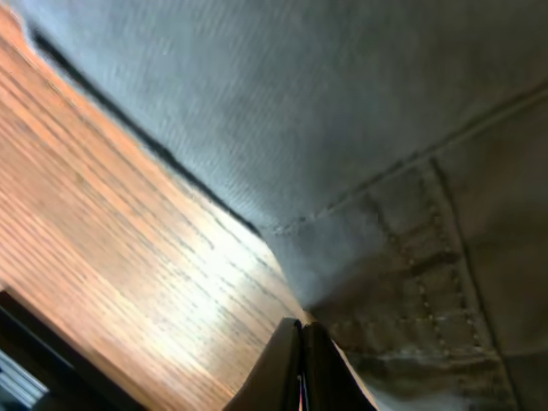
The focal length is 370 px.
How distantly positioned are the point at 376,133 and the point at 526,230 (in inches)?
1.30

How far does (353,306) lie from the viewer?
8.9cm

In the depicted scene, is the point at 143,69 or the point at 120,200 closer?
the point at 143,69

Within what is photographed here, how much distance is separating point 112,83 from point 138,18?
1.7 centimetres

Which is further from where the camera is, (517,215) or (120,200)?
(120,200)

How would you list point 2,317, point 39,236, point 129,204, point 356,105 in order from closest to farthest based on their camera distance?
point 356,105 < point 129,204 < point 39,236 < point 2,317

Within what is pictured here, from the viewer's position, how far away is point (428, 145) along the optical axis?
62 millimetres

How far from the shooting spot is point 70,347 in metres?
0.19

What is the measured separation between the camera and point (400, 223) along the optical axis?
0.07m

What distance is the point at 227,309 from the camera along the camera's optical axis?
0.373ft

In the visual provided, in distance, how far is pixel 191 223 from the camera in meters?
0.10

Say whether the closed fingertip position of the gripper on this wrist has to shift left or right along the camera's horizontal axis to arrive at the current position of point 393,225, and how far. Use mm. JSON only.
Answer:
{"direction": "right", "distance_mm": 18}

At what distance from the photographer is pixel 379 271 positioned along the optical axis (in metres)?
0.08

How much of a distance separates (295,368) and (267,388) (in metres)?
0.01

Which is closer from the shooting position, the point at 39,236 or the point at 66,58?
the point at 66,58

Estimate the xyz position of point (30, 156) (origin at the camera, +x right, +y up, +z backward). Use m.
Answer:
(-0.073, 0.015, -0.118)

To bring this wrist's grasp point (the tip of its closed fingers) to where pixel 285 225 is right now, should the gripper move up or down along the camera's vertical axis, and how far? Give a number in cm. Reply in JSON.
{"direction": "up", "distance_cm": 2.9}

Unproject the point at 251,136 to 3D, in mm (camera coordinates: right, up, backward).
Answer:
(-4, 14, -74)

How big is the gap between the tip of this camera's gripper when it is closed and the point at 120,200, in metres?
0.06

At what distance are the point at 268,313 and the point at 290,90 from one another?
65mm

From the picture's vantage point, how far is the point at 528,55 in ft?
0.16

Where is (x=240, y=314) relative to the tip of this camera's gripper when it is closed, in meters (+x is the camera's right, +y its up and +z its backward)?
(-0.017, 0.001, -0.017)

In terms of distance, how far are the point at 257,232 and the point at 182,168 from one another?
0.02 metres

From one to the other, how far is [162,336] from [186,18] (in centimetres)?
11.6

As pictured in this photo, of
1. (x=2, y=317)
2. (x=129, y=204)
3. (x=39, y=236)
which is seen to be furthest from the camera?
(x=2, y=317)

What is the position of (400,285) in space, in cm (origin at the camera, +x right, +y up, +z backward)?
(2.8, -1.8, -8.1)

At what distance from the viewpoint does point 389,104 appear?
0.06 metres
